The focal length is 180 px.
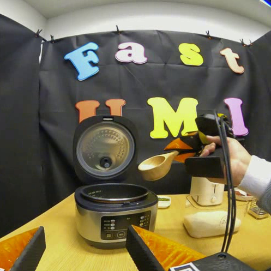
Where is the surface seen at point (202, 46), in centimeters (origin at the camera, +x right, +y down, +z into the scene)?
(63.0, -85.8, 122.7)

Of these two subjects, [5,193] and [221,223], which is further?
[5,193]

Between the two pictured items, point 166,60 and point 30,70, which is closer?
point 30,70

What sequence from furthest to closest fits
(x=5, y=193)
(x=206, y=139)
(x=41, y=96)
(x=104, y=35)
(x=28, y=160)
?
(x=104, y=35) → (x=41, y=96) → (x=28, y=160) → (x=5, y=193) → (x=206, y=139)

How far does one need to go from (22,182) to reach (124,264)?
85.5 cm

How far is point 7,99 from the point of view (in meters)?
0.820

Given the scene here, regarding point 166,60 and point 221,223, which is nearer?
point 221,223

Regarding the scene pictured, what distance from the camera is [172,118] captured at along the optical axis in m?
1.090

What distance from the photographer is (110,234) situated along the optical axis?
0.332 m

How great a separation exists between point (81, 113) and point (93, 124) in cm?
62.1

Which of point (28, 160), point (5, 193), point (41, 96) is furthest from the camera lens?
point (41, 96)

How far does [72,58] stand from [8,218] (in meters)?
1.371

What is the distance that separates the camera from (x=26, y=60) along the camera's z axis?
982 millimetres

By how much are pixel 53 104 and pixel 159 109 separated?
28.43 inches

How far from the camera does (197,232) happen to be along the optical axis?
38.7 centimetres

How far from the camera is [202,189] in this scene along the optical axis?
26.25 inches

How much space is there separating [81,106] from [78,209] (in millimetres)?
881

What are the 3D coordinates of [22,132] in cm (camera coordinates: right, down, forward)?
(-68.1, -3.9, 89.6)

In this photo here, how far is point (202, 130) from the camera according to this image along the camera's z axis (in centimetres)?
35.7

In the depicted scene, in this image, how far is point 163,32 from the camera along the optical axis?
1.247 meters

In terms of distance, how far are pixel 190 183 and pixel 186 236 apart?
0.614 meters

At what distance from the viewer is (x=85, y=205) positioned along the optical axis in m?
0.350

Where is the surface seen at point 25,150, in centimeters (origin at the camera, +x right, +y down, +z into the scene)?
(-66.2, 9.4, 89.7)
